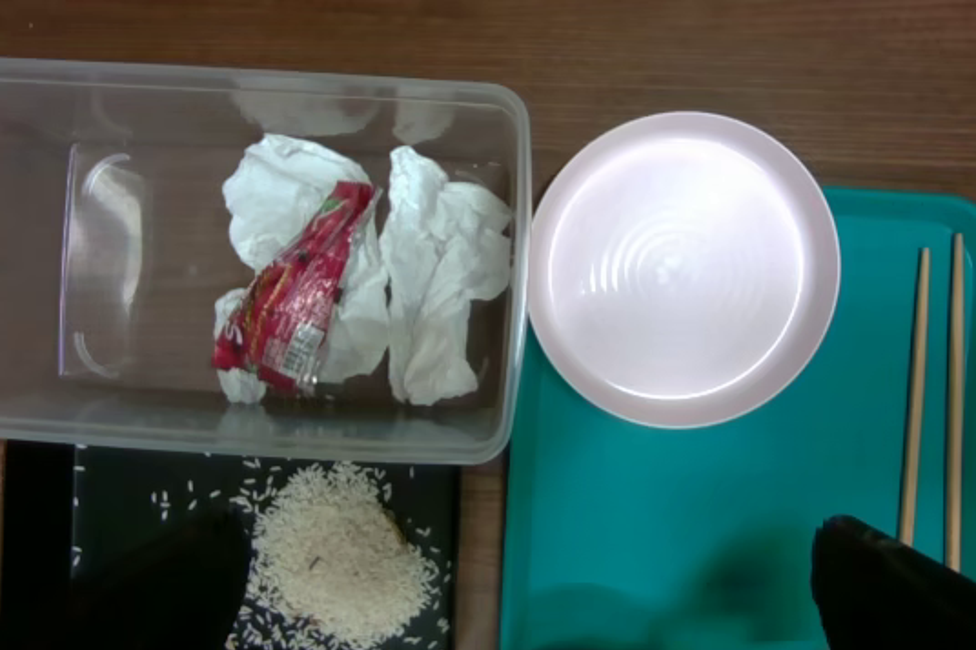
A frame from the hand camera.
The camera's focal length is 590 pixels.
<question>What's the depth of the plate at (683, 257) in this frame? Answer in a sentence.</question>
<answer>I'd estimate 37.1 centimetres.</answer>
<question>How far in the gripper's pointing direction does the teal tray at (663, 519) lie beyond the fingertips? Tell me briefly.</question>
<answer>21.7 centimetres more.</answer>
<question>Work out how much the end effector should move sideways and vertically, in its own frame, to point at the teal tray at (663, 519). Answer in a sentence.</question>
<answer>Move the gripper 8.4 centimetres right and 20.5 centimetres down.</answer>
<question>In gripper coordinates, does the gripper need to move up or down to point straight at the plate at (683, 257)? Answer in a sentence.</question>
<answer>In gripper coordinates, the vertical direction toward the plate at (683, 257) is down.</answer>
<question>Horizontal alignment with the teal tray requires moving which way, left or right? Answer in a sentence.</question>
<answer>It's right for the teal tray.</answer>
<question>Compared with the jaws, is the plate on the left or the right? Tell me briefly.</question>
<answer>The plate? right.</answer>
